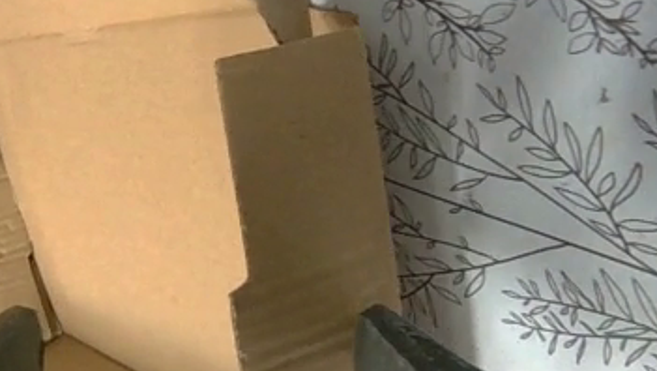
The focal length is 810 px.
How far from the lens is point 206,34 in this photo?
0.652ft

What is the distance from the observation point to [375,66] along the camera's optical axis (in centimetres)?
16.9

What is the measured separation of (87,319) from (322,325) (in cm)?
19.7

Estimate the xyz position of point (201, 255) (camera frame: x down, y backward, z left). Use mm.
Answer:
(21, -240, 39)

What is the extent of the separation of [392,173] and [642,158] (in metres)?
0.053

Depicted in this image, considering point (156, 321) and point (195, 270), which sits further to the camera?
point (156, 321)

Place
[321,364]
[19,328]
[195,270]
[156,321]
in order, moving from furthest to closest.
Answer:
[156,321]
[195,270]
[321,364]
[19,328]

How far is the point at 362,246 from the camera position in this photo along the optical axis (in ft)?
0.507

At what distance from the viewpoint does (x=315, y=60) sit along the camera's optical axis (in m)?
0.143

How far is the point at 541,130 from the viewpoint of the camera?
0.149 meters

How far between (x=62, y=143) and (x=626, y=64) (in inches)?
7.96

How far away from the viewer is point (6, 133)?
1.020ft

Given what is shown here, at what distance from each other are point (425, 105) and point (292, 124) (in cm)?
3.3

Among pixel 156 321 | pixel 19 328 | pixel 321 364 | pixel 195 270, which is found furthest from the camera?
pixel 156 321

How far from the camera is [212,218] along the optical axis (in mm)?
229

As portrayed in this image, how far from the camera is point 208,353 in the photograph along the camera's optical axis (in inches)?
10.07

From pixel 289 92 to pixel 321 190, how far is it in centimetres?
1.9

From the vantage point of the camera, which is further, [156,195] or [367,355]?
[156,195]

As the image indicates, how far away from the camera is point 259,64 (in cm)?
13.8

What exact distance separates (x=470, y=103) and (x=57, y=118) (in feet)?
0.561

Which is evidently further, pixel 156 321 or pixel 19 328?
pixel 156 321

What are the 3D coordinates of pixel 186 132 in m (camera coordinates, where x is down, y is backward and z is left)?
(-0.015, -0.222, 0.040)

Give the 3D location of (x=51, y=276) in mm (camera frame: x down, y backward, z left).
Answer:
(39, -334, 119)
